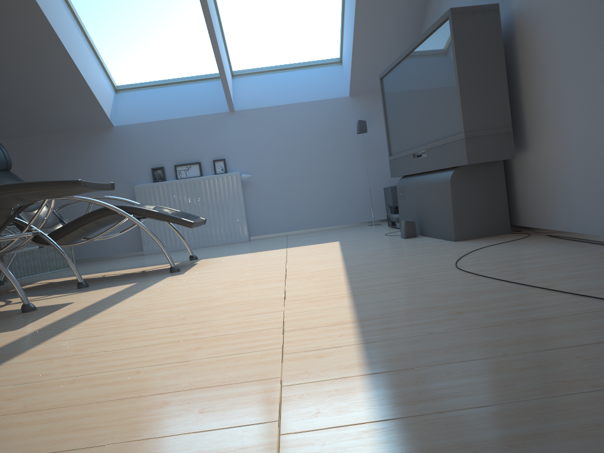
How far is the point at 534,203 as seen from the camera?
10.8ft

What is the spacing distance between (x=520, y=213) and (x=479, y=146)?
0.62 m

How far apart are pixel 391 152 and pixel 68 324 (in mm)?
3292

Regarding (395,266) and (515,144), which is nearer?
(395,266)

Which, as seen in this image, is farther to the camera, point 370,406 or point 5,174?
point 5,174

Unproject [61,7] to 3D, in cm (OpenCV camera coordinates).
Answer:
(-224, -204, 487)

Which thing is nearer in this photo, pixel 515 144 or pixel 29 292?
pixel 515 144

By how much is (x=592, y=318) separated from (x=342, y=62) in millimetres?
5235

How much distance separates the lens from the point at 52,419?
1201mm

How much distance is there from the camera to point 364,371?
125cm

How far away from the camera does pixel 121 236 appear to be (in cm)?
605

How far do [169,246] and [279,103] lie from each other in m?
2.07

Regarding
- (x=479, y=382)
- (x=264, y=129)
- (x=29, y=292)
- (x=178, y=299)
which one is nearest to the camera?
(x=479, y=382)

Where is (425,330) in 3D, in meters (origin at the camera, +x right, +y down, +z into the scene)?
(0.36, 0.30, 1.52)

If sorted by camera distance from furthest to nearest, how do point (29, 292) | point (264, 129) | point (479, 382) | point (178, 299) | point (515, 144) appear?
point (264, 129) → point (29, 292) → point (515, 144) → point (178, 299) → point (479, 382)

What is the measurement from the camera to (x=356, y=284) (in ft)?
7.90

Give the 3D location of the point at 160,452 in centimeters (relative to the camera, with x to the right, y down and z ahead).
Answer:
(-26, 42, 96)

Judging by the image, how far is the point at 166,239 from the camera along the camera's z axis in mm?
5938

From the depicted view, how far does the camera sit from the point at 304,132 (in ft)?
19.8

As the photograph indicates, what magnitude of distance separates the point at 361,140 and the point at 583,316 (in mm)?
4769

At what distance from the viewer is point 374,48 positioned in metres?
5.38

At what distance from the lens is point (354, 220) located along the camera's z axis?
6.10m

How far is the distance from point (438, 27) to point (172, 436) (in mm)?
3154
